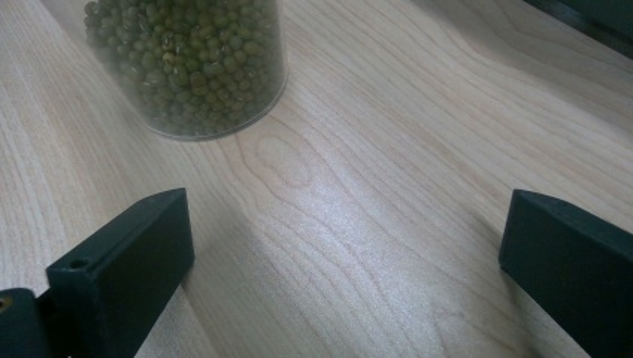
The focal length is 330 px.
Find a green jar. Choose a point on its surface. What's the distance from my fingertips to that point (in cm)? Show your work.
Where the fingertips would meet: pixel (341, 198), depth ≈ 11.2 cm
Green jar: pixel (190, 52), depth ≈ 7.3 cm
Ahead = object depth − fingertip depth = 7.3 − 11.2 = -3.9 cm
Right of the fingertips ≈ -3.7 cm
Down from the fingertips ≈ -3.5 cm
Straight-line distance = √(ahead² + right² + down²) = √((-3.9)² + (-3.7)² + (-3.5)²) = 6.4 cm
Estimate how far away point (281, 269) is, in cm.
7.8
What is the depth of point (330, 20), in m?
0.118
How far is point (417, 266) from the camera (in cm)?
7.8
